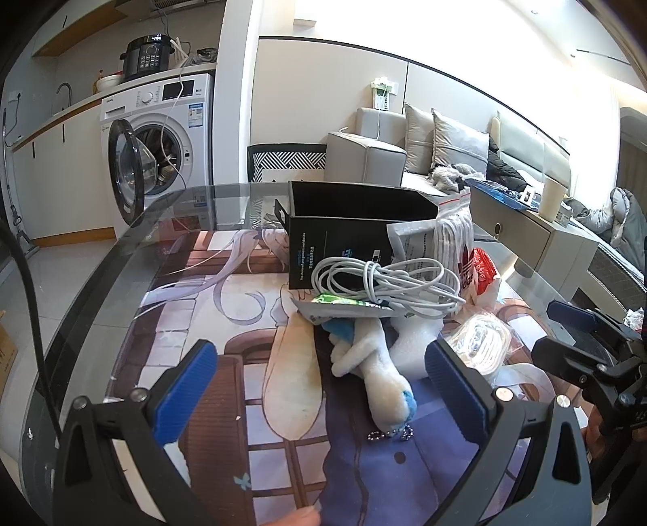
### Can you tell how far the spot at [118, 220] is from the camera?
39.4 in from the camera.

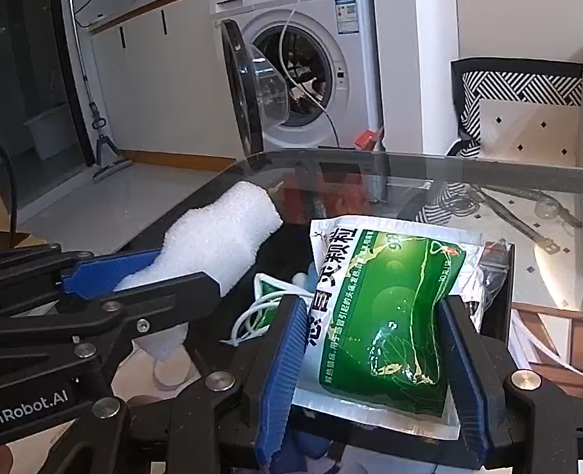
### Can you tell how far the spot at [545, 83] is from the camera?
47.6 in from the camera.

